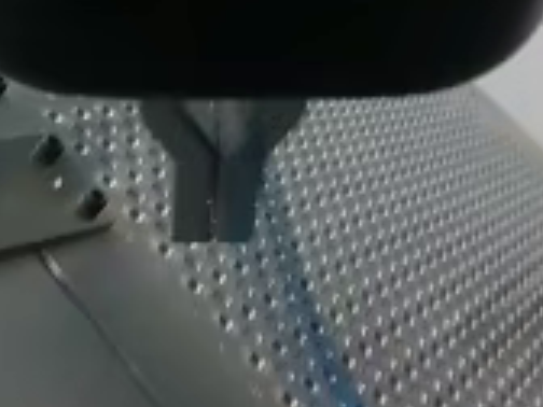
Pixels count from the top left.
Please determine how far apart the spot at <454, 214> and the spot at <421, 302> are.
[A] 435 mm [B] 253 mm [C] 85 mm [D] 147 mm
D
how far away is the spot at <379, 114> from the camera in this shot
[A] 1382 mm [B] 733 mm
B
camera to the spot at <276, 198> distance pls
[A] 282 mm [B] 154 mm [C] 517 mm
C
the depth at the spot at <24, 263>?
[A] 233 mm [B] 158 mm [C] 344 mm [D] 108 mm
C
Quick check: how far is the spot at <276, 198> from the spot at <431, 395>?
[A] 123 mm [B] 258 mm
A
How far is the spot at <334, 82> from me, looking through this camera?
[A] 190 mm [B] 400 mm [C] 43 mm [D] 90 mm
D
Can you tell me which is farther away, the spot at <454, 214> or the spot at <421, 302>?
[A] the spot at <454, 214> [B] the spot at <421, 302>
A
